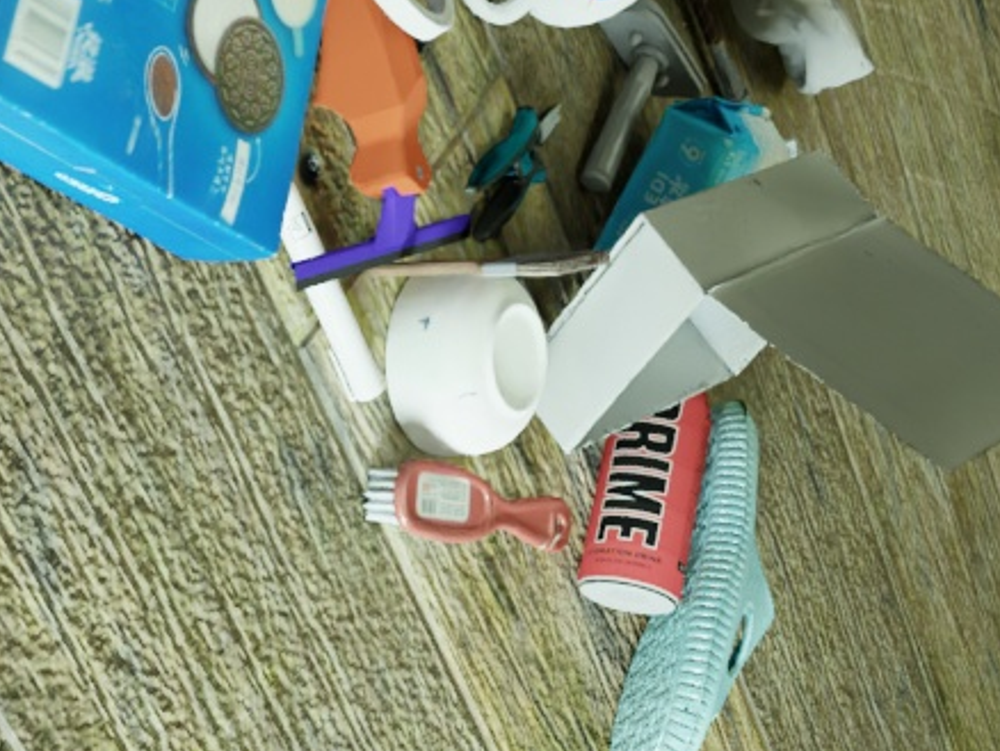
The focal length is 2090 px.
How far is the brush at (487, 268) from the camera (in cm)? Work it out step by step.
Edge pixels: (367, 271), (607, 260)
Actual size parallel to the image plane ≈ 11.9 cm
Apparent size = √((607 − 367)² + (271 − 260)²) = 240 px
Distance = focal length × actual size / apparent size = 2090 × 11.9 / 240 = 103.6 cm
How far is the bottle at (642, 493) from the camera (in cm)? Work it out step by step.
Edge pixels: (684, 400), (645, 616)
Actual size parallel to the image plane ≈ 13.4 cm
Apparent size = √((684 − 645)² + (616 − 400)²) = 219 px
Distance = focal length × actual size / apparent size = 2090 × 13.4 / 219 = 127.9 cm
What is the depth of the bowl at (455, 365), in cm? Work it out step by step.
Edge pixels: (464, 274), (464, 457)
Actual size parallel to the image plane ≈ 9.8 cm
Apparent size = 457 − 274 = 183 px
Distance = focal length × actual size / apparent size = 2090 × 9.8 / 183 = 111.9 cm
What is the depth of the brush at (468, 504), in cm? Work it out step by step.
Edge pixels: (365, 483), (571, 534)
Actual size parallel to the image plane ≈ 11.4 cm
Apparent size = √((571 − 365)² + (534 − 483)²) = 212 px
Distance = focal length × actual size / apparent size = 2090 × 11.4 / 212 = 112.4 cm
